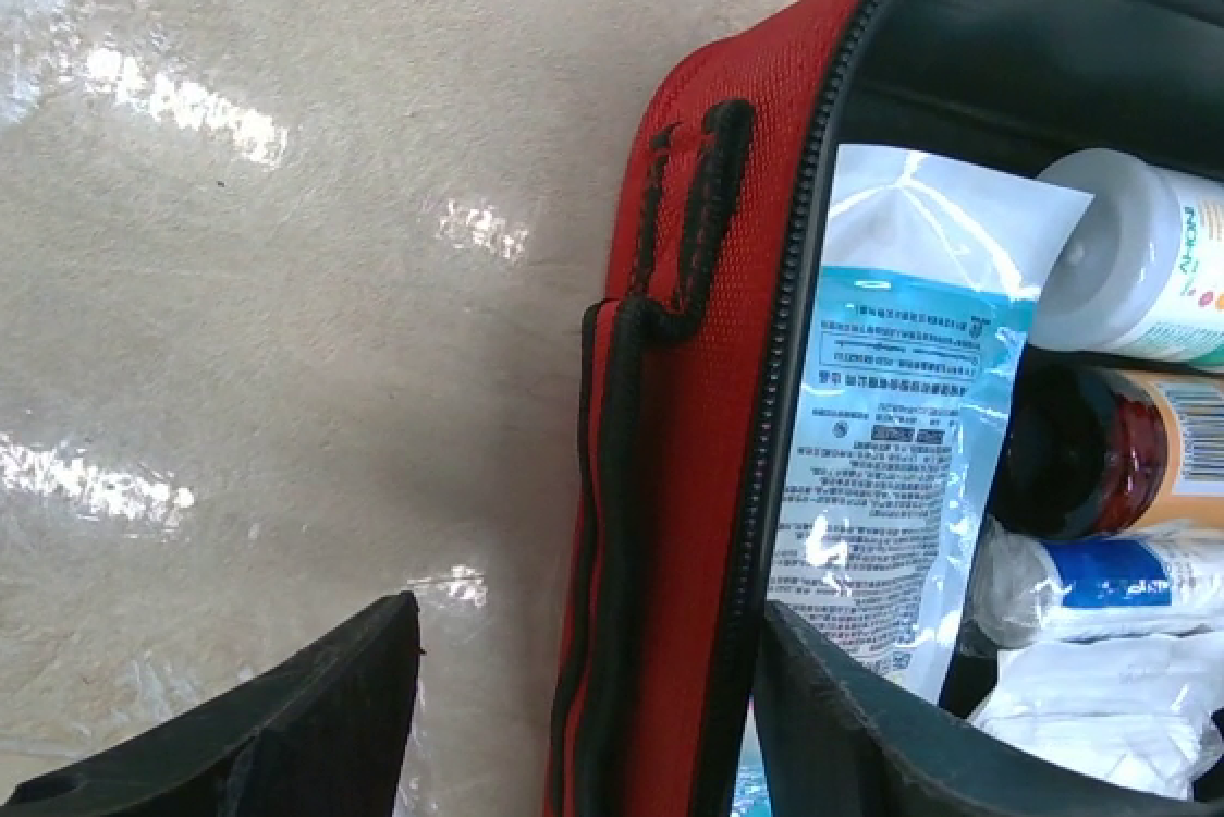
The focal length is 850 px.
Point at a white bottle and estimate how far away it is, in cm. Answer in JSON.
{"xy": [1181, 260], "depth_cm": 18.1}
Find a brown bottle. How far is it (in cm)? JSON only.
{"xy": [1157, 456], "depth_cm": 19.3}
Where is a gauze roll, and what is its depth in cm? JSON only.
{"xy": [1127, 582], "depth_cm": 21.7}
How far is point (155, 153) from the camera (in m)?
0.164
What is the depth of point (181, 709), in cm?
18.7
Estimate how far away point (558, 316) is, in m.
0.195
